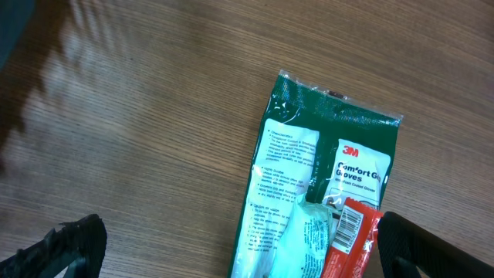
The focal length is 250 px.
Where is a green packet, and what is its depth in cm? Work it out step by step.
Location: (323, 157)
Endpoints: (250, 172), (381, 202)
Apparent span = sqrt((381 - 250)^2 + (202 - 172)^2) = 134 px
True span ≈ 12.8 cm
Distance from the camera = focal length * true span / apparent span = 250 * 12.8 / 134 = 23.9 cm
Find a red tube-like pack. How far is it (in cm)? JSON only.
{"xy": [356, 239], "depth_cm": 18.7}
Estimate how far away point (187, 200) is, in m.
0.221
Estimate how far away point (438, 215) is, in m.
0.260
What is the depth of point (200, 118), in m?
0.231
